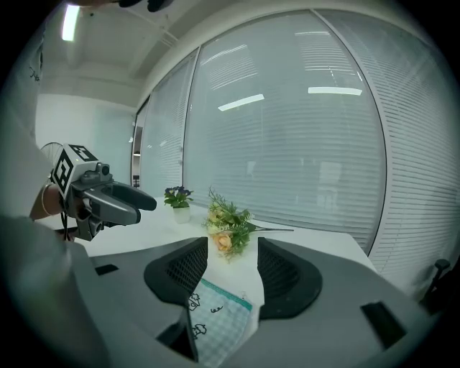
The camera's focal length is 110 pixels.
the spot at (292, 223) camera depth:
0.41 meters
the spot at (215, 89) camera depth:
0.55 meters
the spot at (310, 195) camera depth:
0.37 meters
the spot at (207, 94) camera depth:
0.59 meters
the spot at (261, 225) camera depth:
0.41 meters
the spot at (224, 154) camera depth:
0.56 meters
